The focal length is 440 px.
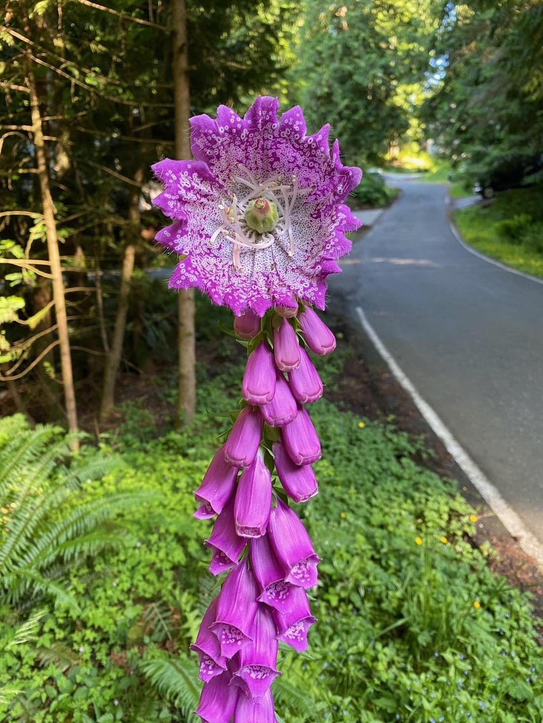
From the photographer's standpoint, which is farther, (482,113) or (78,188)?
(482,113)

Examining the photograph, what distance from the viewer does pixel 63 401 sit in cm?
527

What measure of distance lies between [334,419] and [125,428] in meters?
2.49

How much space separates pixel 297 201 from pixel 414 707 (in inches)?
105

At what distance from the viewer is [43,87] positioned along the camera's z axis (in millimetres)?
3697

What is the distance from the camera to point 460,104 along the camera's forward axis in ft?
49.5

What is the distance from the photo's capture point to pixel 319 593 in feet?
10.0

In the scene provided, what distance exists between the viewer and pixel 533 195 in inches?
699

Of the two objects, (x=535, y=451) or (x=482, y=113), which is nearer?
(x=535, y=451)

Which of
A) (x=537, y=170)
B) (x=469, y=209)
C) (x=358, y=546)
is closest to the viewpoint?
(x=358, y=546)

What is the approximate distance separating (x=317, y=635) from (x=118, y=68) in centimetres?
484

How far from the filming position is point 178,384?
5.18 m

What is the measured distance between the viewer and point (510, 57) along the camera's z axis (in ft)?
30.3

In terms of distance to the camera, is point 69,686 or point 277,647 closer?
point 277,647

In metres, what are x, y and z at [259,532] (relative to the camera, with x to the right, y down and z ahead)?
(-0.03, 0.47, 1.21)

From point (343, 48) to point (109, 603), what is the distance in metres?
13.4

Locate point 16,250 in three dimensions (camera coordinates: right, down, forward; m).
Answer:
(-1.91, -0.84, 3.29)

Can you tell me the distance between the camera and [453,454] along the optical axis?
470 centimetres

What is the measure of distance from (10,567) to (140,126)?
427 centimetres

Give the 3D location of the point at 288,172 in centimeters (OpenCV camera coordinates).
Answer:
(4, -50, 115)

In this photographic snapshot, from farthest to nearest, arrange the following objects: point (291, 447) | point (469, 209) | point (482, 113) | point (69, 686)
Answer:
point (469, 209) > point (482, 113) > point (69, 686) > point (291, 447)

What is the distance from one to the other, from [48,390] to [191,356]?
1.56 metres

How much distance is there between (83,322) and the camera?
551 centimetres
